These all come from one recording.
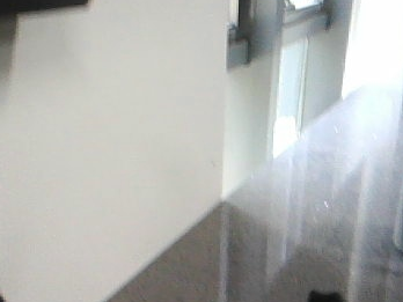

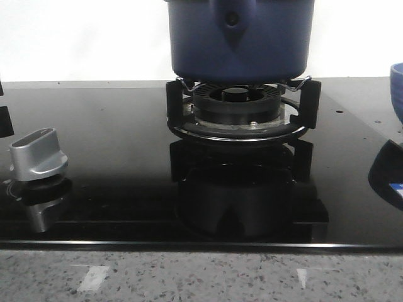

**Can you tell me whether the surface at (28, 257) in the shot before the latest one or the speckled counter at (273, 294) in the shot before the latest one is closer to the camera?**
The surface at (28, 257) in the shot before the latest one is nearer the lens.

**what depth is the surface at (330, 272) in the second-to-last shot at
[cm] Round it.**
That's 66 centimeters.

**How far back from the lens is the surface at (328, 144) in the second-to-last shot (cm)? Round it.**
It's 107 centimeters away.

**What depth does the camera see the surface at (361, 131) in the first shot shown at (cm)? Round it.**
I'd estimate 115 centimeters.

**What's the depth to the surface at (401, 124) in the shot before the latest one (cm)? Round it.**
I'd say 122 centimeters.

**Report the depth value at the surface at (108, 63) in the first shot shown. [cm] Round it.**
Around 52 centimeters.

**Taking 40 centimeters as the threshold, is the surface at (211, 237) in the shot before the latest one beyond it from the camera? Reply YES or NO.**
YES.

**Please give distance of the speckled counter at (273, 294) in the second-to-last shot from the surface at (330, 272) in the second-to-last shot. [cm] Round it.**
Roughly 9 centimeters.

